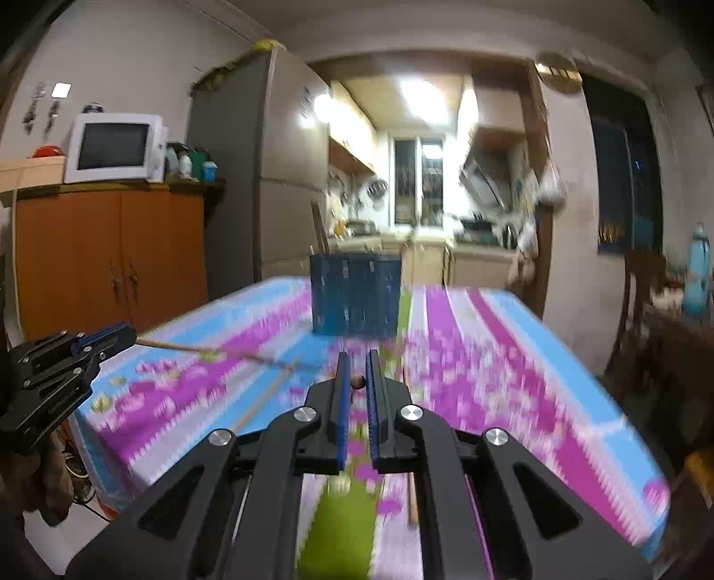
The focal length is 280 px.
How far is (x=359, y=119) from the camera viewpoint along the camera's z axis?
263.1 cm

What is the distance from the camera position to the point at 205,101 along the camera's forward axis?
1.009 metres

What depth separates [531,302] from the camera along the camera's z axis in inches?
58.93

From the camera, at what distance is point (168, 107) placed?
3.037 ft

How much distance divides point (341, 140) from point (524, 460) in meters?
2.570

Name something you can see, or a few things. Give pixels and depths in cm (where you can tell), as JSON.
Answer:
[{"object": "blurred floral tabletop", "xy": [512, 357], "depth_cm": 37.0}, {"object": "chopstick", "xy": [357, 382]}]

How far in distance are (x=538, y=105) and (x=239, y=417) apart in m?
1.936

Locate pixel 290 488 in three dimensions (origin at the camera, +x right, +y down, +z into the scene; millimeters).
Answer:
(-16, 45, 51)

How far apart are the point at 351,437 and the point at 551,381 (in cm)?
27.5

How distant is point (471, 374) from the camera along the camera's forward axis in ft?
1.095

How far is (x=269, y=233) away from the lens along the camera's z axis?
1066 millimetres

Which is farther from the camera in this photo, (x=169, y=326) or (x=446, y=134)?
(x=446, y=134)

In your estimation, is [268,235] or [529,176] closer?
[268,235]

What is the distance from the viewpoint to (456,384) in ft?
1.026

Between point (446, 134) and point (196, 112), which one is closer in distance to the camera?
point (196, 112)

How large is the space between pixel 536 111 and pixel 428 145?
2.472m

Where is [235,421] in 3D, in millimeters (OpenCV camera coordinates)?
(-125, 128, 237)

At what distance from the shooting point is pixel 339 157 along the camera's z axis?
2619 mm
